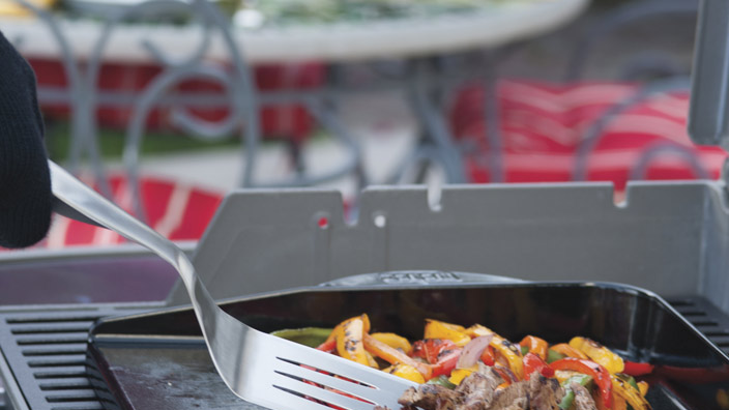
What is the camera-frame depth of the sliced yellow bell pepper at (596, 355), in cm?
204.7
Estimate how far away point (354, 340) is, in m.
2.047
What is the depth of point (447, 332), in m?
2.077
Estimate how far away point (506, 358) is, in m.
2.029
